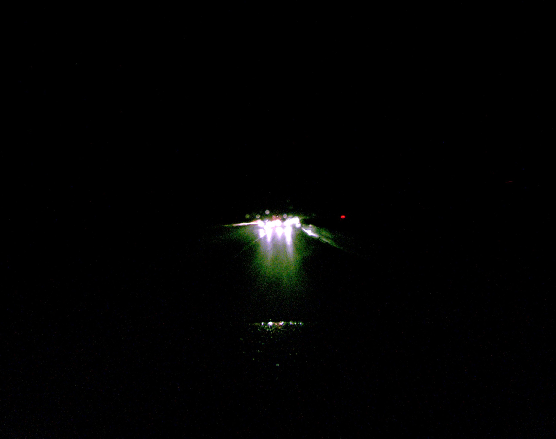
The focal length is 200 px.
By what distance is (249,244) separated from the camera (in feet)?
44.0

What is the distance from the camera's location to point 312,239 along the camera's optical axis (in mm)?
14965

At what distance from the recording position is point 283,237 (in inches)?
692

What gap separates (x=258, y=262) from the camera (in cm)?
777

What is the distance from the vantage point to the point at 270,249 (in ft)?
36.2

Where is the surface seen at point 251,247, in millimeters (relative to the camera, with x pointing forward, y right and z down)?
(12175, -1750, 1582)

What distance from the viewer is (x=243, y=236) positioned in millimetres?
20297

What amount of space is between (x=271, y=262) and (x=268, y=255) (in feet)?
5.23

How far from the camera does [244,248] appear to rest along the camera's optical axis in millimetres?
11854

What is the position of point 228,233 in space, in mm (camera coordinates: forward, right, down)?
(25052, -6539, 1525)

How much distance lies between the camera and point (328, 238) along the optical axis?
13.1 meters

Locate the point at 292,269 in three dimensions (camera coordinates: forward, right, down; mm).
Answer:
(1063, 74, 258)

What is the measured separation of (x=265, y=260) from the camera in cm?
804

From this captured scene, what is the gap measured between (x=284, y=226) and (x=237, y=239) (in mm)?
26628
